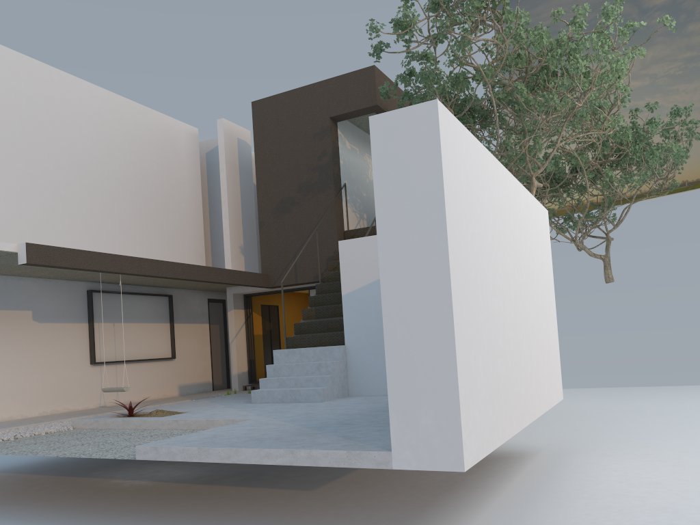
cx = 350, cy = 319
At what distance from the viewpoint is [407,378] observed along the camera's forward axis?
392 centimetres

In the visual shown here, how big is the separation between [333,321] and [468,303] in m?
5.26

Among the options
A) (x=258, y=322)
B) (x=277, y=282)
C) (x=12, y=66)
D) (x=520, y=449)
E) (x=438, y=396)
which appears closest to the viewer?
(x=438, y=396)

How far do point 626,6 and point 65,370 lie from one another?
1990 cm

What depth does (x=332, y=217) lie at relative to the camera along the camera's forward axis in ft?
36.9

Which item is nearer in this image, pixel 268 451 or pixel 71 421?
pixel 268 451

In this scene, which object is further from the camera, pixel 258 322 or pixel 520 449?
pixel 258 322

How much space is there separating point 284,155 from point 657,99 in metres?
13.5

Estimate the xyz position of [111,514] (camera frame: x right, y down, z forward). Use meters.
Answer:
(-2.31, 1.88, 5.82)

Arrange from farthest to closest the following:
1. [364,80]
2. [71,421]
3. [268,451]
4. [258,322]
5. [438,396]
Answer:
[258,322] → [364,80] → [71,421] → [268,451] → [438,396]

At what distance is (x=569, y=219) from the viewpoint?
16.8 metres

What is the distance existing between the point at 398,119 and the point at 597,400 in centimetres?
1042

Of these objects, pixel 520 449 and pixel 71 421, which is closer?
pixel 520 449

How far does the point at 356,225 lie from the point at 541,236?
5489 millimetres

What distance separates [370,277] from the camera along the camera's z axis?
851 cm

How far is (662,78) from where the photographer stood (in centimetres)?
1877

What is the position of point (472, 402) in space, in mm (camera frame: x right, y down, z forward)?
(814, 554, 4006)

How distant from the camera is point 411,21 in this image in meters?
7.26

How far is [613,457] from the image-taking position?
6.90 meters

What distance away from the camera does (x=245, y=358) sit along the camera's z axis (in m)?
12.9

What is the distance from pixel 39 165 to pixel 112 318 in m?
2.80

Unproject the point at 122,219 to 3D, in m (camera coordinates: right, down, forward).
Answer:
(-4.24, -1.86, 11.26)

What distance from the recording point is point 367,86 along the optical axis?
431 inches
